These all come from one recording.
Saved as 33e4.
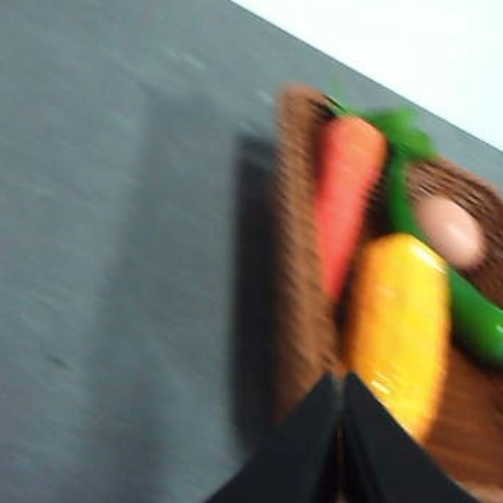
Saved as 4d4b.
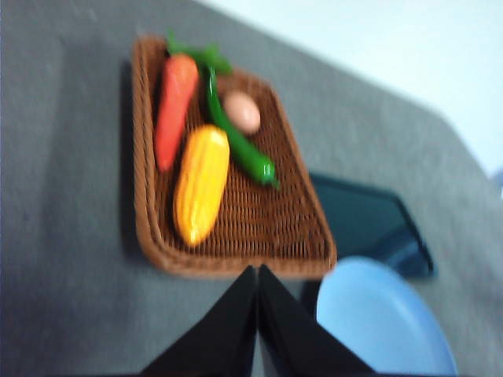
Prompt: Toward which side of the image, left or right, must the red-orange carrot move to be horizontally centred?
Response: right

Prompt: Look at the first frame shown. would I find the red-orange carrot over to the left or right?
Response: right

